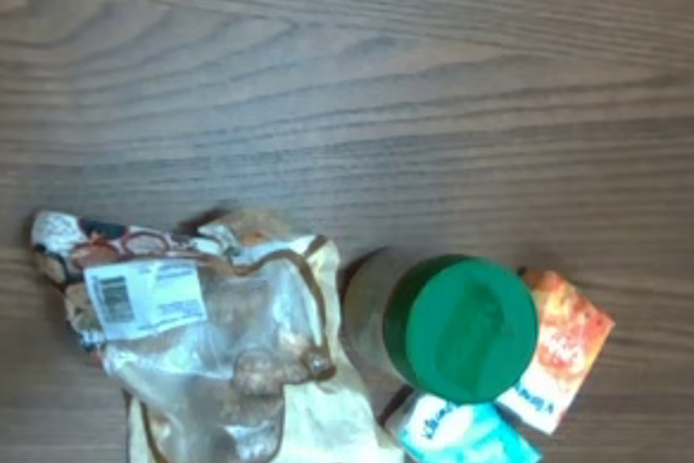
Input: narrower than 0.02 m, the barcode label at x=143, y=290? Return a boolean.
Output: False
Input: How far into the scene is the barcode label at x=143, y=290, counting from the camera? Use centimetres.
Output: 34.6
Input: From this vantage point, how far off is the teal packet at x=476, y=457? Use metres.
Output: 0.409
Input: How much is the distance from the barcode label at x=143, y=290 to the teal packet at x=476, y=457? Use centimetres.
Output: 19.9
